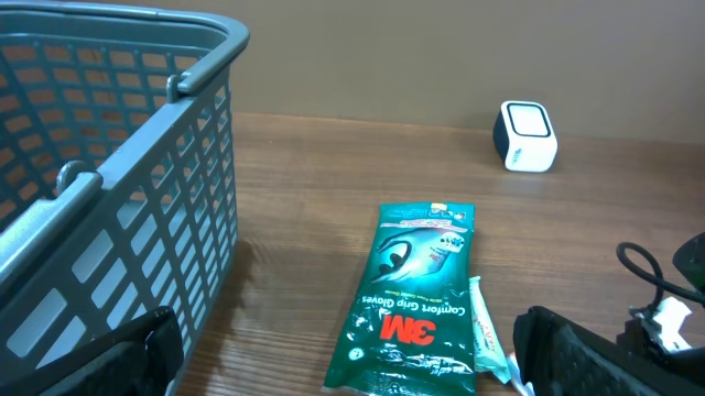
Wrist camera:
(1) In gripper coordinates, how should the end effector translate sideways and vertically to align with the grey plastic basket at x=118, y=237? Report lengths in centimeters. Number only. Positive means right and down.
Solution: [-12.9, 3.3]
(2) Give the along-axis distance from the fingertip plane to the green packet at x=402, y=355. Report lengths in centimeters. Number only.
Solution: 17.5
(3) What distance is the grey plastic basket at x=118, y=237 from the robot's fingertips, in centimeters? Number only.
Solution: 16.4
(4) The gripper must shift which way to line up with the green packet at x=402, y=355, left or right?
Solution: right
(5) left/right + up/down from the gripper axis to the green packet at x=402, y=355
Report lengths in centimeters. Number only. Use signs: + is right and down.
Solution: [4.8, 21.9]
